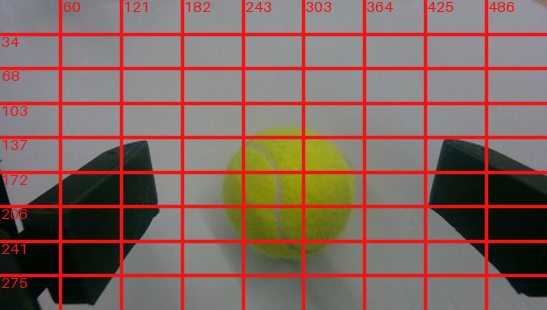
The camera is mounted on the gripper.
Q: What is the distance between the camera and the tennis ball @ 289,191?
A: 11.5 cm
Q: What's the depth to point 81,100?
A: 21.7 cm
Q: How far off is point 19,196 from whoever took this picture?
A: 17.6 cm
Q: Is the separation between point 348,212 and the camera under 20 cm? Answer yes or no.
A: yes
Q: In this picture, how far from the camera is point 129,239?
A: 7.5 cm
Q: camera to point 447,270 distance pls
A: 16.0 cm
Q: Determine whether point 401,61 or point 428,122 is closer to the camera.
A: point 428,122
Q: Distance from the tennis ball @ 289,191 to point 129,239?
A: 6.1 cm
